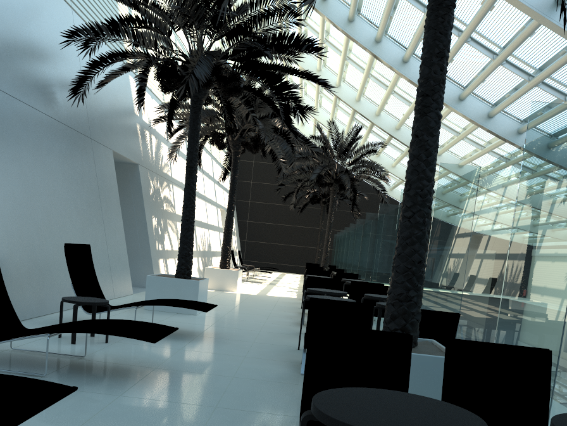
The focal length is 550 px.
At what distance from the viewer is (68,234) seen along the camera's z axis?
966 cm

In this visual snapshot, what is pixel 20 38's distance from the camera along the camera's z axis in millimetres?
9230

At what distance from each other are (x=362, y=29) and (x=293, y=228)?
19.5 meters

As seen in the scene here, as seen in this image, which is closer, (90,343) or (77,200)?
(90,343)

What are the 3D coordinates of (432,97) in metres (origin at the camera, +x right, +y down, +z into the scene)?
(1.26, -0.95, 4.96)

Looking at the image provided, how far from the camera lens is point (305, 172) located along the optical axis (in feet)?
72.2

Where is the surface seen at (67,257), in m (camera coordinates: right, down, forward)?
(-2.95, 0.60, 7.49)

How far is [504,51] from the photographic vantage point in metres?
13.1

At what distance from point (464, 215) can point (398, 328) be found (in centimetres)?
290

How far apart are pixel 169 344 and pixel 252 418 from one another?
9.92 ft

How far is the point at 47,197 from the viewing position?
29.9ft

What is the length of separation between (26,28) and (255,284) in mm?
12588

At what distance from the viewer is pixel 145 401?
4.35 meters

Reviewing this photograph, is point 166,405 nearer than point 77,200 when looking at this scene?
Yes

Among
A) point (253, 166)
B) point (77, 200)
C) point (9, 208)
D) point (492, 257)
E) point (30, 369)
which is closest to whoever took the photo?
point (30, 369)

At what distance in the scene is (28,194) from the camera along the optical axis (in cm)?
846

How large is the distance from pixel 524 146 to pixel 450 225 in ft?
9.39

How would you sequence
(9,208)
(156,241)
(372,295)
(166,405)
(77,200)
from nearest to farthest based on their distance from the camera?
1. (166,405)
2. (9,208)
3. (372,295)
4. (77,200)
5. (156,241)

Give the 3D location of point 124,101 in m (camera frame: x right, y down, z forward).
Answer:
(-3.98, -2.73, 14.50)

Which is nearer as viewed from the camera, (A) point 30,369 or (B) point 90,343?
(A) point 30,369

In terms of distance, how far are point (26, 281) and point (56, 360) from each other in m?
2.87

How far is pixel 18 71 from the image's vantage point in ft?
29.3

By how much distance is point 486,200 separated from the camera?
6.75 metres
